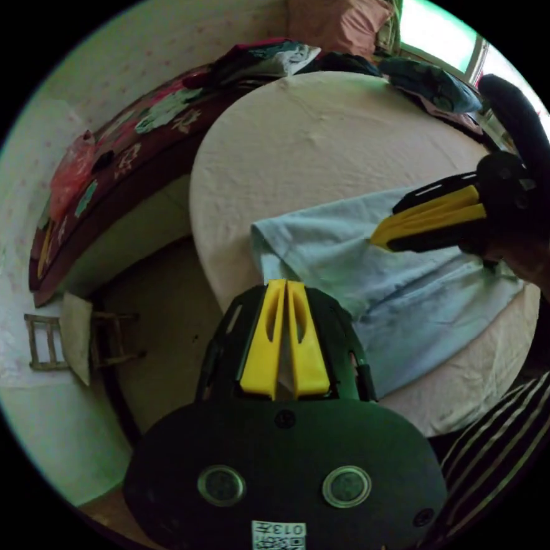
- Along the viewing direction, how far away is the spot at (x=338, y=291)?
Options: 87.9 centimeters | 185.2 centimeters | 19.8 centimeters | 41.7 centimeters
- 19.8 centimeters
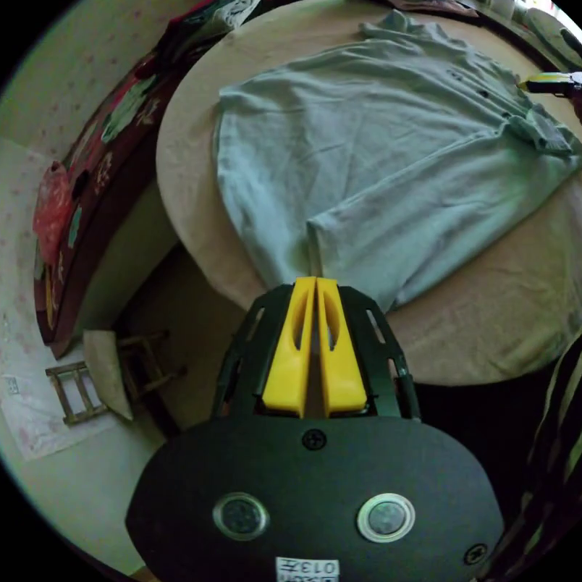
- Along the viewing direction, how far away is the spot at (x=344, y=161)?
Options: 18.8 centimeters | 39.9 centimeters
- 18.8 centimeters
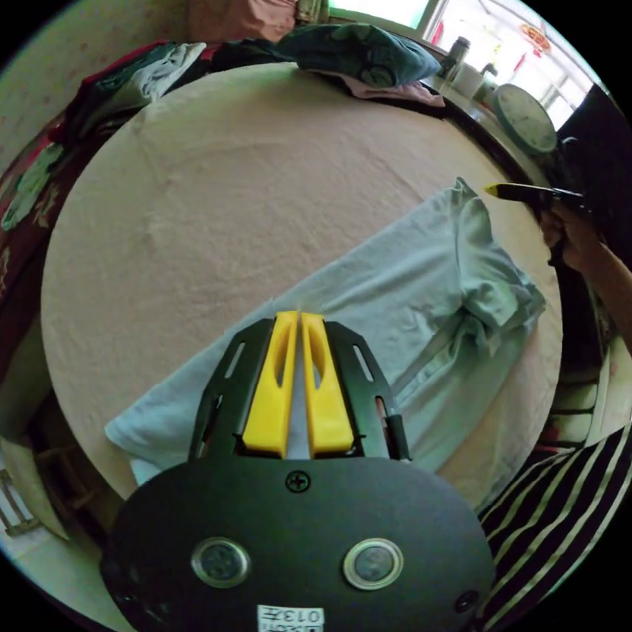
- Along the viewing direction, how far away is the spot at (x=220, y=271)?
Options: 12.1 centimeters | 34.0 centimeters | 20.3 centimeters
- 20.3 centimeters
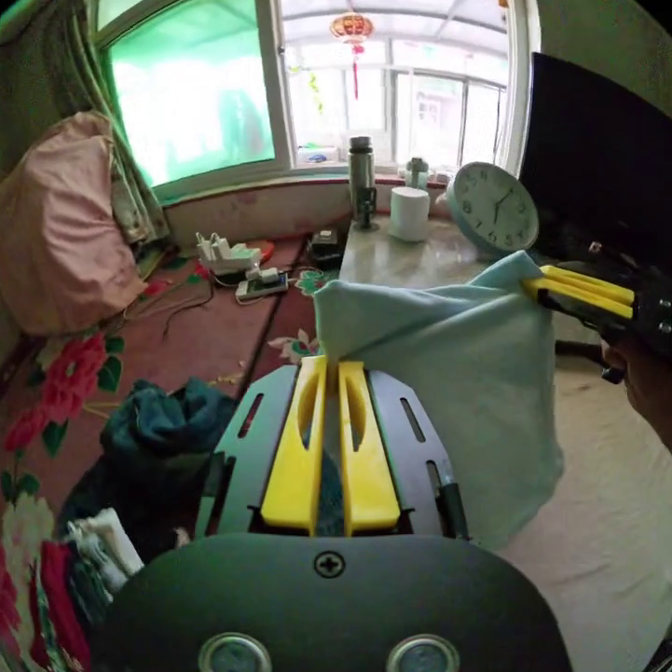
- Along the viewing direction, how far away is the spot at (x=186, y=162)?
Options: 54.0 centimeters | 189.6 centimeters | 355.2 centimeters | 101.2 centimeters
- 101.2 centimeters
